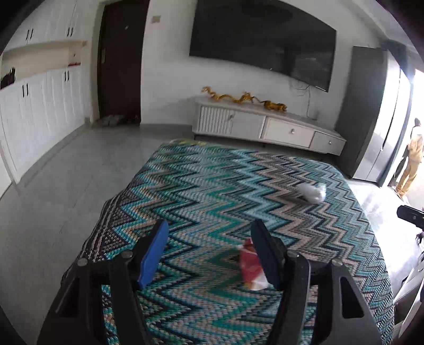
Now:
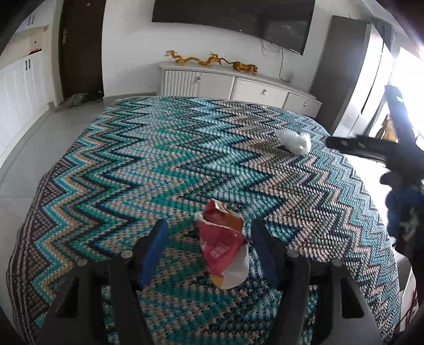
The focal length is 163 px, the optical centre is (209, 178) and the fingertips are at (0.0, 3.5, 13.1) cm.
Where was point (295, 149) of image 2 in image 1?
[311, 199]
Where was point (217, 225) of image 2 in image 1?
[254, 253]
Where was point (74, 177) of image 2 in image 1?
[142, 209]
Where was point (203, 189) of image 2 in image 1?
[243, 230]
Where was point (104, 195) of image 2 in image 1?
[171, 227]
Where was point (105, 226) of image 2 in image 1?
[174, 249]
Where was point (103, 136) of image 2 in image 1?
[163, 177]
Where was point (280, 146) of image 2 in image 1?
[300, 197]
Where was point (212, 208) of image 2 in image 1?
[249, 243]
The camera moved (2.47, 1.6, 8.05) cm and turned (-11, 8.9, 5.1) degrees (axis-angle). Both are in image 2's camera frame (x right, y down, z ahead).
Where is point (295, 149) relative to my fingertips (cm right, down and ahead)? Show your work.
Same point in image 1: (311, 199)
Lens distortion: too large to triangulate
Estimated depth ≈ 23.8 cm
Right of the camera ≈ 14.1 cm
Down from the camera ≈ -4.8 cm
From the fingertips = (right, down, depth) − fingertips = (14.1, -4.8, 23.8) − (0.0, 3.5, 13.1) = (14.1, -8.3, 10.7) cm
Would the fingertips close on that exact spot? no
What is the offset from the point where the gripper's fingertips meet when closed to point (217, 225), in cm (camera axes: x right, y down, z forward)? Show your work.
Same point in image 1: (254, 253)
Lens distortion: too large to triangulate
Estimated depth ≈ 11.3 cm
Right of the camera = (x − centre x) × depth / focal length = (217 − 209) × 11.3 / 163 = 0.6 cm
Down from the camera = (y − centre y) × depth / focal length = (225 − 178) × 11.3 / 163 = 3.3 cm
From the fingertips = (right, down, depth) − fingertips = (0.6, 3.3, 11.3) − (0.0, 3.5, 13.1) = (0.6, -0.2, -1.8) cm
Would the fingertips close on that exact spot? yes
